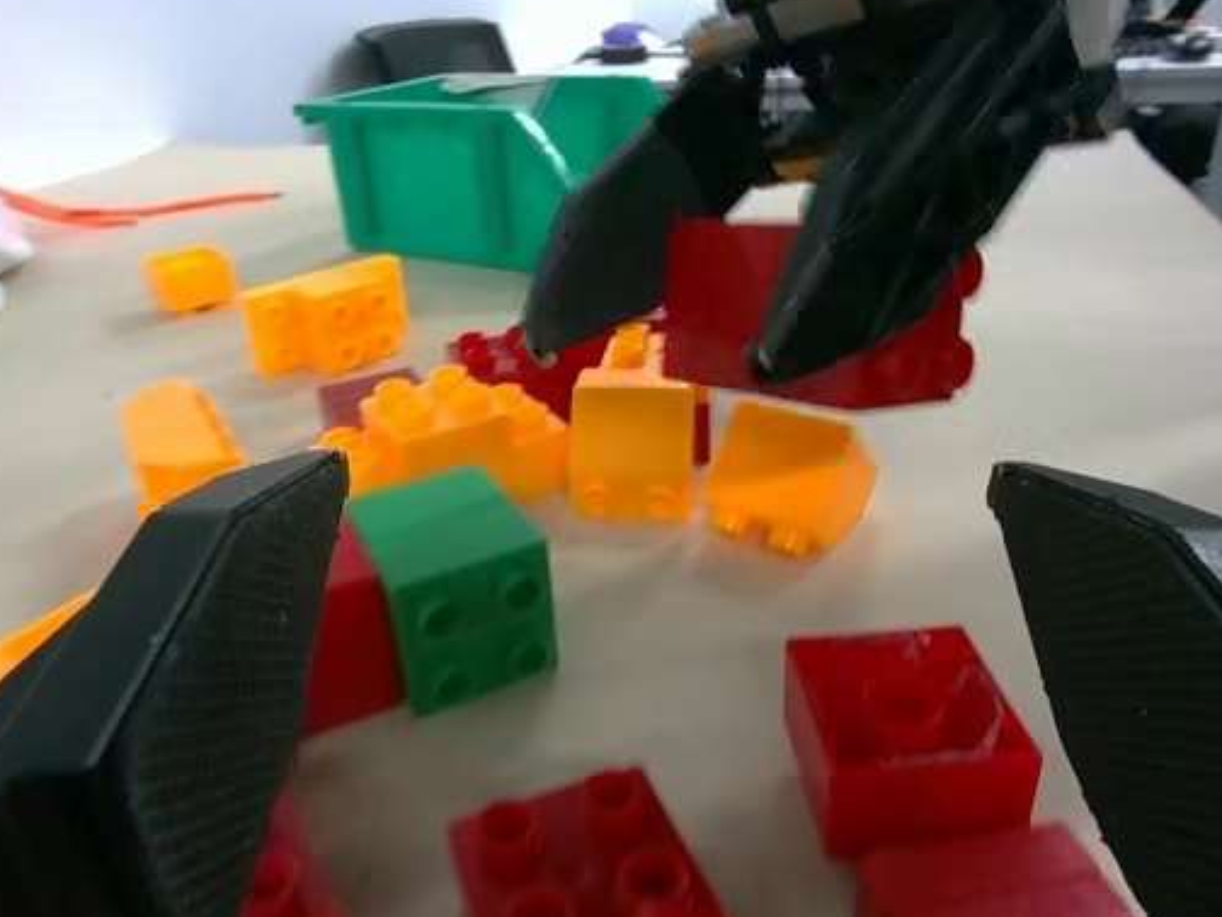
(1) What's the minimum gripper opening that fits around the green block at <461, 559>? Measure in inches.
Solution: 1.2 inches.
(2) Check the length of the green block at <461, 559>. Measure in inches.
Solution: 1.7 inches.
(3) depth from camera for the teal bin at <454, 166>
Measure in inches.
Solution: 17.1 inches.
